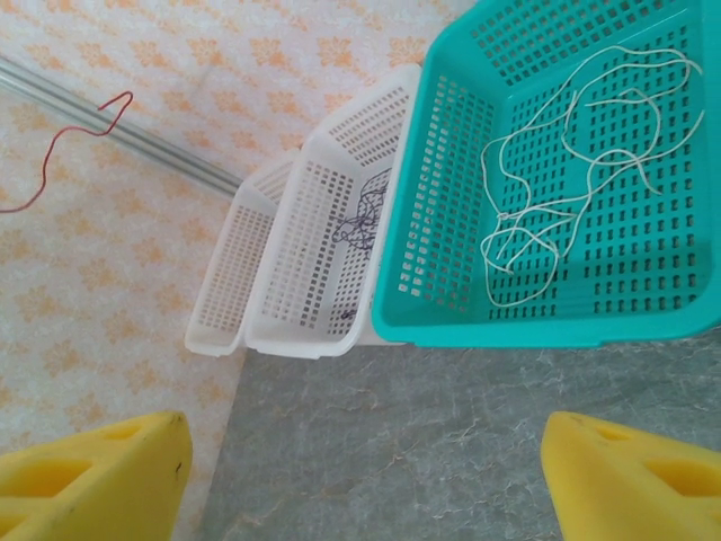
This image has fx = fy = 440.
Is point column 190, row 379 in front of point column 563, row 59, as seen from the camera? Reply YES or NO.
NO
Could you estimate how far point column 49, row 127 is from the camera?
0.737 m
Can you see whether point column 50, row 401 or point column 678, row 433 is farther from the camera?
Point column 50, row 401
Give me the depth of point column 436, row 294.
0.412 m
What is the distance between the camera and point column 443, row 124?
0.467 m
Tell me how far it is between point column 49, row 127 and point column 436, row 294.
0.732 m
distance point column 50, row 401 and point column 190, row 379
0.212 m
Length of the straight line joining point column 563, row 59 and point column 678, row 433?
0.361 m
